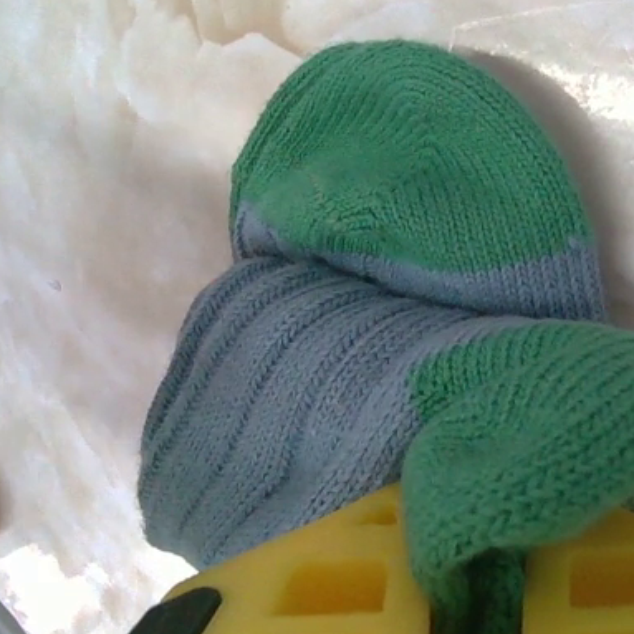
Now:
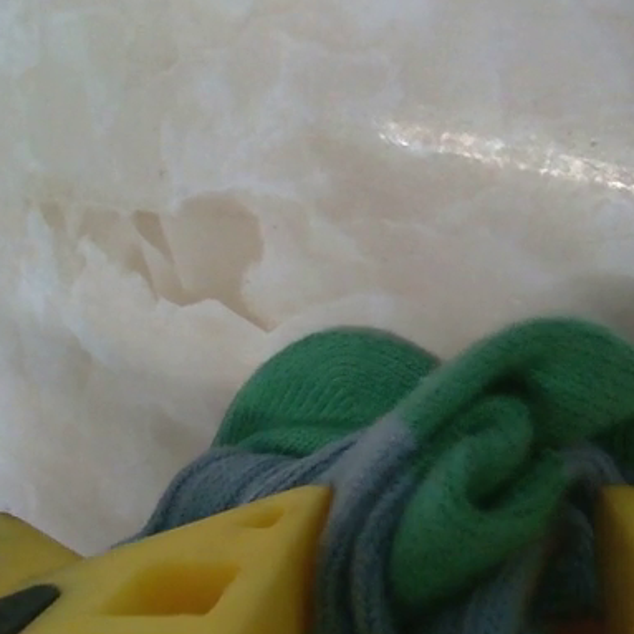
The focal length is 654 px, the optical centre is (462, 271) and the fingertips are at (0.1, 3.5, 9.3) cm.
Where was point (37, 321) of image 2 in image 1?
[89, 87]
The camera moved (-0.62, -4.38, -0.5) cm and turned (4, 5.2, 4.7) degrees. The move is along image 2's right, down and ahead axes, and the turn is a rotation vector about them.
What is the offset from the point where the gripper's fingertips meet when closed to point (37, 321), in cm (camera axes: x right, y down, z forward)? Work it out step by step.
In image 1: (89, 87)
Lens distortion: small
Corrected for the turn = (89, 87) rotated by (-4, -5.2, -4.7) degrees = (0, 161)
Parallax in y = 161 - 321 = -160 px
Pixels from centre = 161 - 271 = -110 px
Depth = (focal length * move down - pixels from centre * move ahead) / parallax = (654 * (-4.38) - (-110) * (-0.5)) / (-160) = (-2864.52 - 55) / (-160) = -2919.52 / (-160) = 18.2 cm
Right of the camera: about -12.0 cm
Down from the camera: about 1.4 cm
Offset = (right, down, depth) - fingertips = (-12.0, 1.4, 18.2) - (0.1, 3.5, 9.3) = (-12.1, -2.1, 8.9) cm
Between the fingers? no
